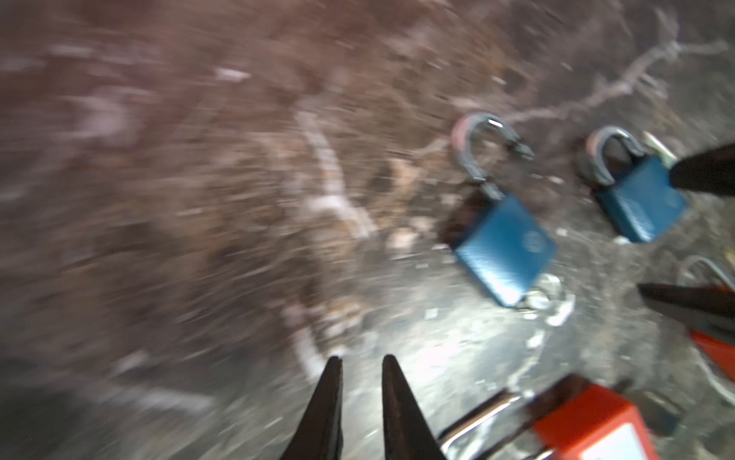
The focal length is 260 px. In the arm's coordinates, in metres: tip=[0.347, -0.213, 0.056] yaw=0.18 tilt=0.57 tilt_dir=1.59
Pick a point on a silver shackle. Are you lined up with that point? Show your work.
Silver shackle: pixel (611, 131)
Spot straight below the gripper: (348, 333)
Gap right in the picture ~ 0.153 m
Gap up in the picture ~ 0.105 m
Picture right, in the arm's axes = (cos(yaw), sin(yaw)) = (cos(0.18), sin(0.18)) = (0.984, 0.179)
Picture up, in the arm's axes = (-sin(yaw), cos(yaw)) = (-0.179, 0.984)
Move = gap right * picture right + gap up * picture up = 0.153 * (0.984, 0.179) + 0.105 * (-0.179, 0.984) = (0.132, 0.131) m
New position = tip + move = (0.347, -0.213) + (0.132, 0.131) = (0.479, -0.082) m
Length of the move = sqrt(0.132**2 + 0.131**2) = 0.186 m
Lined up (within 0.02 m)? 0.186 >= 0.02, so no
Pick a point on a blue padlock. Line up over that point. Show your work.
Blue padlock: pixel (644, 205)
Spot straight below the gripper: (348, 333)
Gap right in the picture ~ 0.165 m
Gap up in the picture ~ 0.063 m
Picture right, in the arm's axes = (cos(yaw), sin(yaw)) = (cos(0.18), sin(0.18)) = (0.984, 0.179)
Picture up, in the arm's axes = (-sin(yaw), cos(yaw)) = (-0.179, 0.984)
Move = gap right * picture right + gap up * picture up = 0.165 * (0.984, 0.179) + 0.063 * (-0.179, 0.984) = (0.151, 0.092) m
New position = tip + move = (0.347, -0.213) + (0.151, 0.092) = (0.498, -0.121) m
Length of the move = sqrt(0.151**2 + 0.092**2) = 0.177 m
Lined up to begin with (within 0.02 m)? 0.177 >= 0.02, so no
